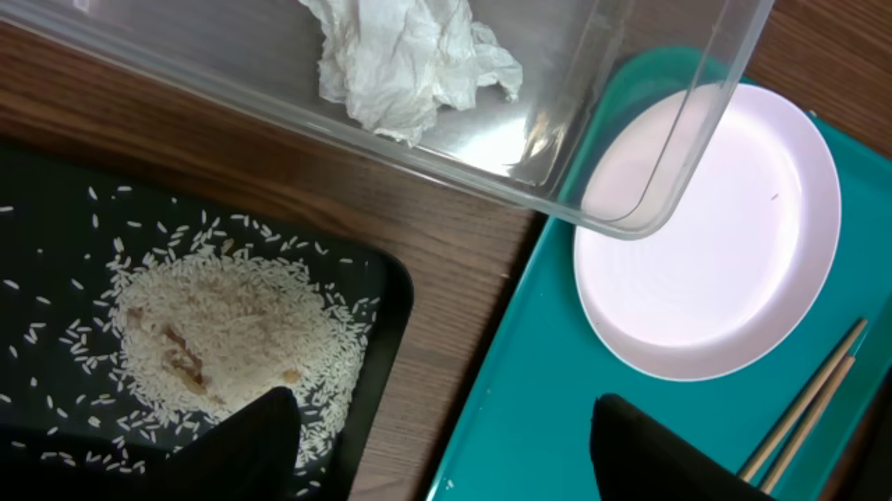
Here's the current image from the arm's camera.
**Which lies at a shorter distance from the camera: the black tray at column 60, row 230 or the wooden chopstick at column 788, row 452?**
The black tray.

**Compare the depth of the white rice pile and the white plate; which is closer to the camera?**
The white rice pile.

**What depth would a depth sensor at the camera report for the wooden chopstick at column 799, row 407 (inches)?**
13.4 inches.

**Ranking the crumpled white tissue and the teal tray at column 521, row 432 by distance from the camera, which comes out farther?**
The teal tray.

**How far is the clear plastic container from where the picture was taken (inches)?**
10.3 inches.

